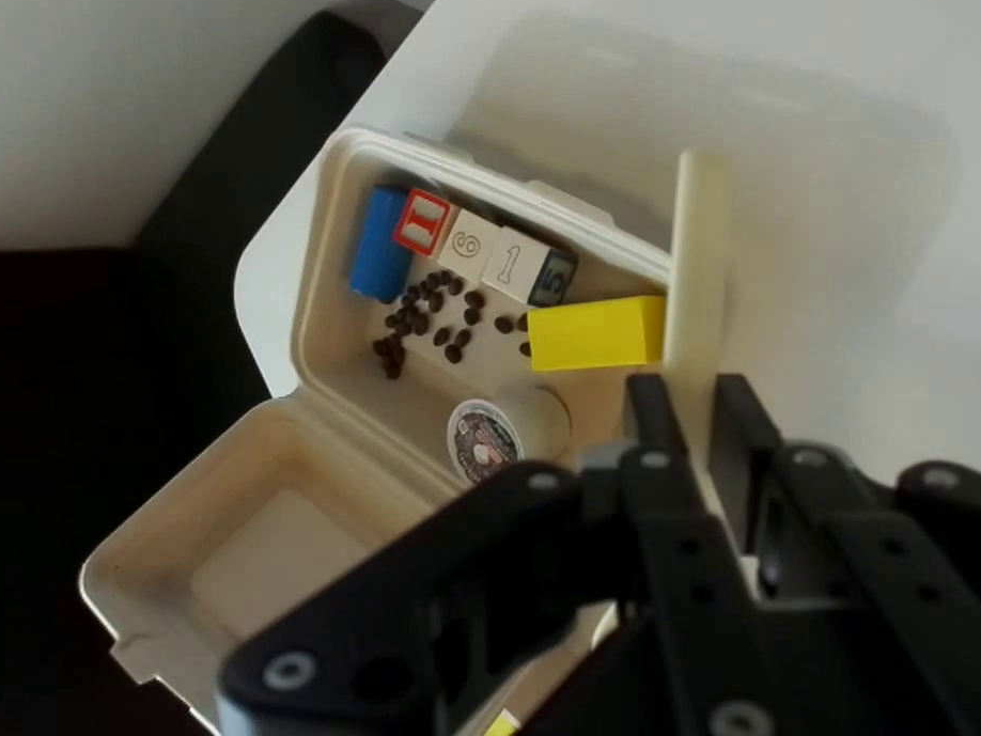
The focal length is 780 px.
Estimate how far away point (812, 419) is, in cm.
33.8
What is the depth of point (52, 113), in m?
0.88
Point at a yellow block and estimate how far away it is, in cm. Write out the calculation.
Position in the image: (604, 333)
Edges: (595, 302), (599, 366)
Size in the image = √((599 − 595)² + (366 − 302)²) = 64 px
True size ≈ 2.9 cm
Distance = focal length × true size / size in the image = 780 × 2.9 / 64 = 35.3 cm
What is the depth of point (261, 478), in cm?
46.2
